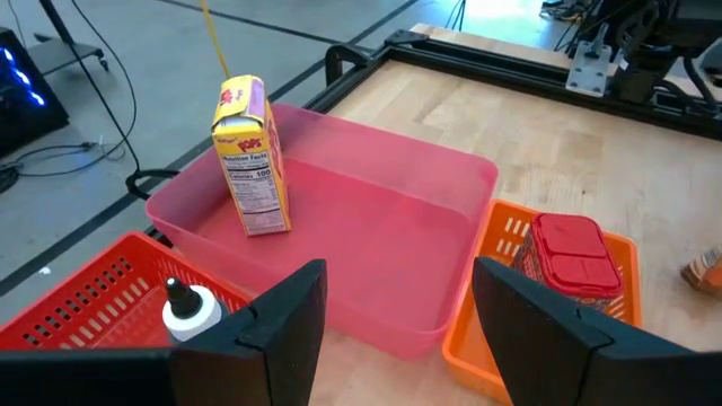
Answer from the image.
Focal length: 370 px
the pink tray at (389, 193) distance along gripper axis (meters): 0.28
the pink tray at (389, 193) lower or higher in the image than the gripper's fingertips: higher
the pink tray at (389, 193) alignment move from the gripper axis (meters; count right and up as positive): [0.02, -0.07]
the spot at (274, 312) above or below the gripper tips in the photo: below
